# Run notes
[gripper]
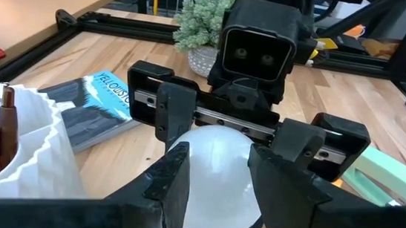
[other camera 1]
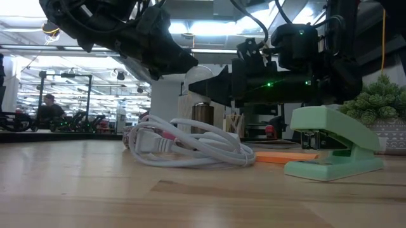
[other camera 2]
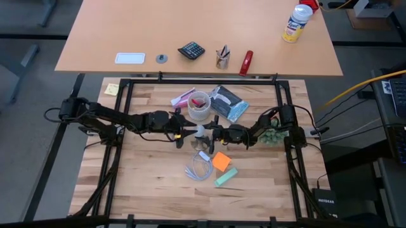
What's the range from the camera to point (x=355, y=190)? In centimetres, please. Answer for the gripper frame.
The depth of point (x=355, y=190) is 29.4cm.
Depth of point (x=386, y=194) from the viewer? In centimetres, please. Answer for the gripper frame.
Point (x=386, y=194) lies at roughly 27.6cm from the camera.
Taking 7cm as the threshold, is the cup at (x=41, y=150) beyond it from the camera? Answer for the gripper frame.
yep
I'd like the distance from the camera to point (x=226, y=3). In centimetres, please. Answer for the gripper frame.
Point (x=226, y=3) lies at roughly 37.0cm from the camera.
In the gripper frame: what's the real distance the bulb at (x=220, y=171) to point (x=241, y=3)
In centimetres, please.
In the real scene, the bulb at (x=220, y=171) and point (x=241, y=3) are separated by 11.1cm, point to point.
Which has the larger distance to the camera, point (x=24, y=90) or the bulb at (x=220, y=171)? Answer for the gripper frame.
Of the two, point (x=24, y=90) and the bulb at (x=220, y=171), the farther is point (x=24, y=90).
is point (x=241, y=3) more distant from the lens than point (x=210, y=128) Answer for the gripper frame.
yep
